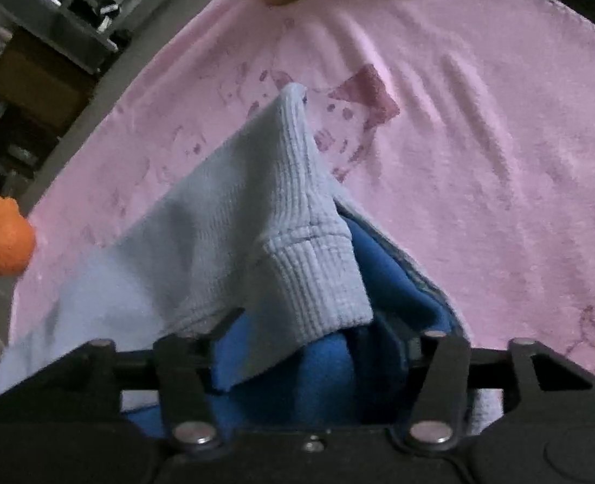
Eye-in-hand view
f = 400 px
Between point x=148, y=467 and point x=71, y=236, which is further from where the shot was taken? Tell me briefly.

I think point x=71, y=236.

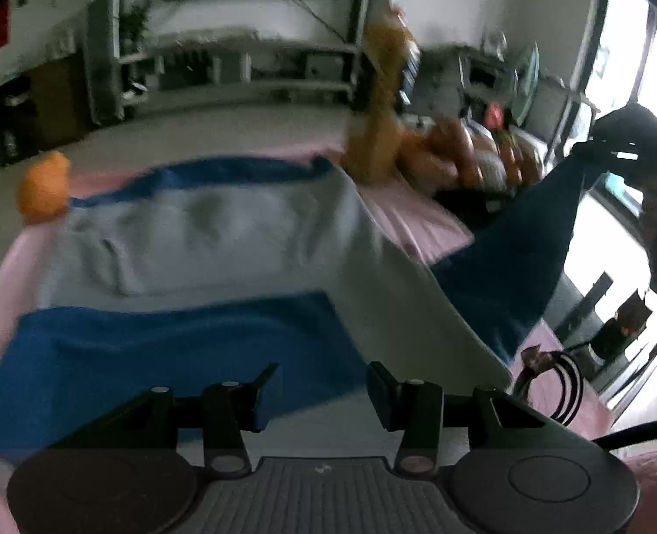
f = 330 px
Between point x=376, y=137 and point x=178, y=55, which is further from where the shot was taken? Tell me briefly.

I think point x=178, y=55.

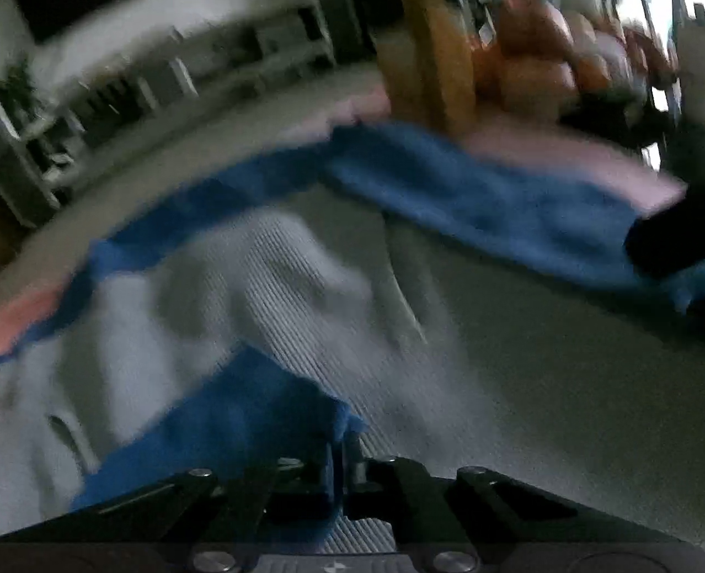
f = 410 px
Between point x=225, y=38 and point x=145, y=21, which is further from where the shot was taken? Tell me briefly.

I think point x=225, y=38.

